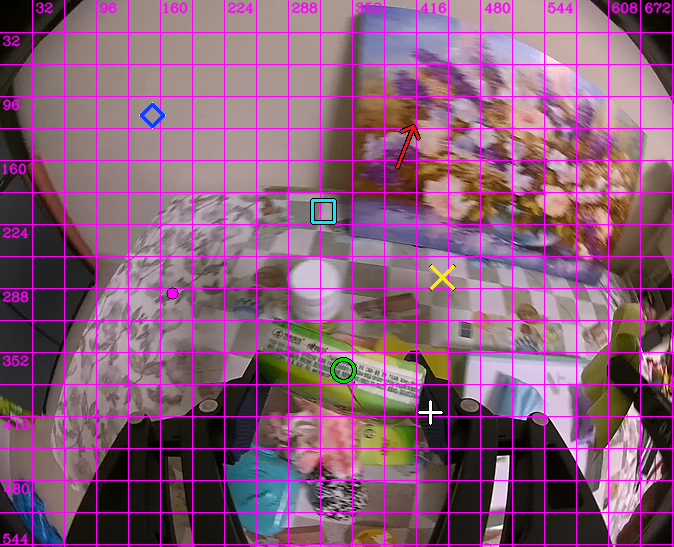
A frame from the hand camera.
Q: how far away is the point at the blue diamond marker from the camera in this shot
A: 38.6cm
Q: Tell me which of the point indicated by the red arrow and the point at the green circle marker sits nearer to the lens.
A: The point at the green circle marker
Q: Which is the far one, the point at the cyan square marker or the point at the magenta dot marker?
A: The point at the cyan square marker
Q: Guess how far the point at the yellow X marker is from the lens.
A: 39.2cm
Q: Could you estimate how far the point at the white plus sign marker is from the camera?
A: 7.9cm
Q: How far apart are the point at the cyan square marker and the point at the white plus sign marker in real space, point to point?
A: 43.6cm
